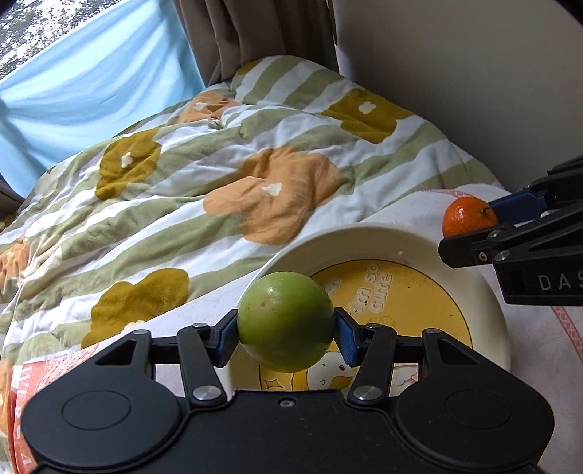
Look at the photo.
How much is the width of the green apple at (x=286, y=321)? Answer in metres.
0.049 metres, roughly.
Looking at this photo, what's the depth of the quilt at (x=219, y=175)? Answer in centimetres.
59.1 centimetres or so.
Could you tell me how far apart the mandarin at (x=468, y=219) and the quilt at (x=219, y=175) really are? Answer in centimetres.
The distance is about 55.4 centimetres.
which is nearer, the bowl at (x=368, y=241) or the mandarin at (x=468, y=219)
the mandarin
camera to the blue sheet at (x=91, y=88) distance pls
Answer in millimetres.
815 millimetres.
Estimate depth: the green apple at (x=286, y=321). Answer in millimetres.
The depth is 116 millimetres.
